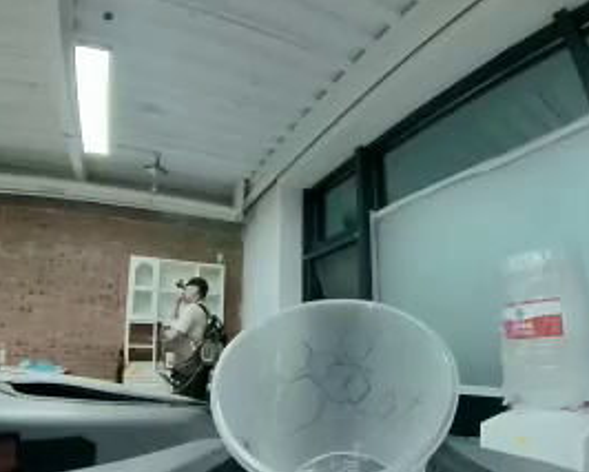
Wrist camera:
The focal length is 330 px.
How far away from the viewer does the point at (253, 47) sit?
209.6 cm

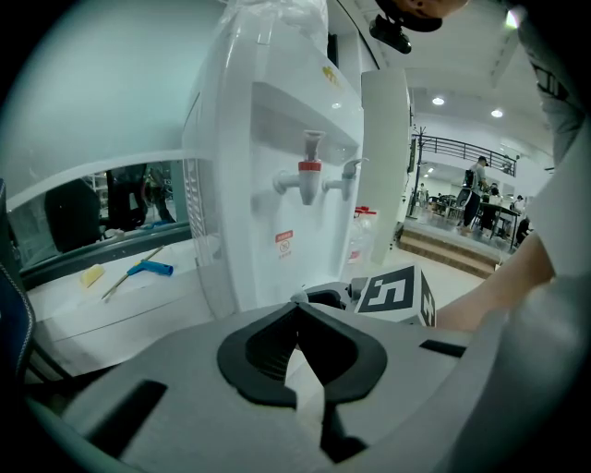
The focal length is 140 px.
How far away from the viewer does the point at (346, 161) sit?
26.7 cm

